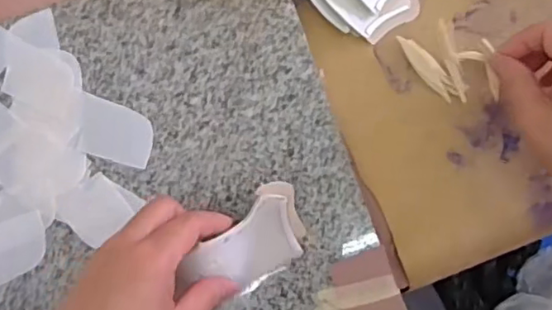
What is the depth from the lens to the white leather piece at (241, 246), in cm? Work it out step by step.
Edges: (179, 294), (293, 188)
True size across the view ≈ 10.1 cm
Apparent size = sqrt((293 - 179)^2 + (294 - 188)^2) = 156 px
Focal length ≈ 580 px
Depth = focal length * true size / apparent size = 580 * 10.1 / 156 = 37.6 cm
